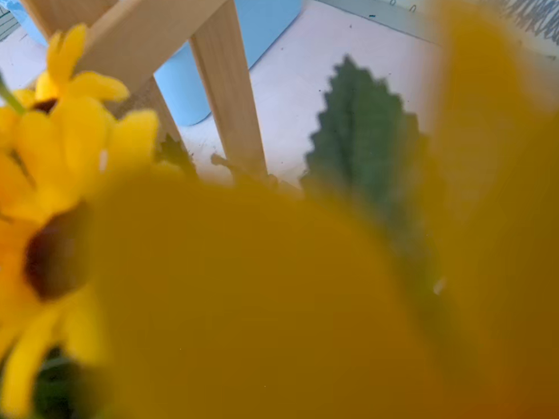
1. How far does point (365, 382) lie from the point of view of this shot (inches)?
2.4 in
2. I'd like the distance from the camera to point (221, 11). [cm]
11.9 cm
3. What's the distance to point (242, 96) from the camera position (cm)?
15.8 cm
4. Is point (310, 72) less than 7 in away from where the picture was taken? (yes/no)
no
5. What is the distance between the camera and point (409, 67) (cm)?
26.1 cm
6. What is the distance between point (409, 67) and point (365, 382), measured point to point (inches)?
9.3 in
